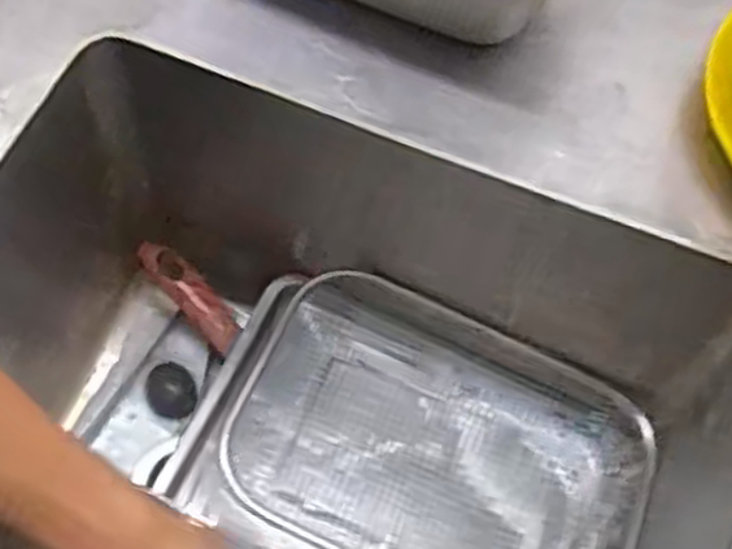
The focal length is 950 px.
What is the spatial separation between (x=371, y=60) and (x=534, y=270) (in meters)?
0.18

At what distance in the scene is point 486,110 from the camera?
1.999ft

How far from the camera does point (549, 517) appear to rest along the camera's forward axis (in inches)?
28.71

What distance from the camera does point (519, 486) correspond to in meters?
0.74

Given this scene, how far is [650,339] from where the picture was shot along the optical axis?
669 mm

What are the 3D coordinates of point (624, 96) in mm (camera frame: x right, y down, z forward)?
(165, -114, 623)

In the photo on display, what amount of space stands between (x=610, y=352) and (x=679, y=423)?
0.08m

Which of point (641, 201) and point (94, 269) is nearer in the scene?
point (641, 201)

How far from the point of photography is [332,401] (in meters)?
0.76

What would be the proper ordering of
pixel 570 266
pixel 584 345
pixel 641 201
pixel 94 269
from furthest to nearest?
pixel 94 269
pixel 584 345
pixel 570 266
pixel 641 201

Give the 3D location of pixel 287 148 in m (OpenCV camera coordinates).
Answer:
(-0.054, -0.086, 0.649)

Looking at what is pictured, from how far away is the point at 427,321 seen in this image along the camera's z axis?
2.514 feet

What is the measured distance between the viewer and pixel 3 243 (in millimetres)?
857

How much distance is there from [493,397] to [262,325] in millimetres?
196

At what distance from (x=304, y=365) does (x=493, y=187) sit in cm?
25.1

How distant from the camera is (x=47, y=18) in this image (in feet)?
2.04

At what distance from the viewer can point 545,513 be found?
73.1cm

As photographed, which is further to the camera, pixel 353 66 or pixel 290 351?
pixel 290 351

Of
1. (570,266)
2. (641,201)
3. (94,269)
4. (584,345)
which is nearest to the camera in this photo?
(641,201)

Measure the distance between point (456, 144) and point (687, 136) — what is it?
143 millimetres

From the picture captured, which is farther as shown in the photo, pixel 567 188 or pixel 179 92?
pixel 179 92

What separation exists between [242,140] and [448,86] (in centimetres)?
14.9

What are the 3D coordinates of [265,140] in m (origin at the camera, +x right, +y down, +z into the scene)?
(-0.070, -0.092, 0.650)
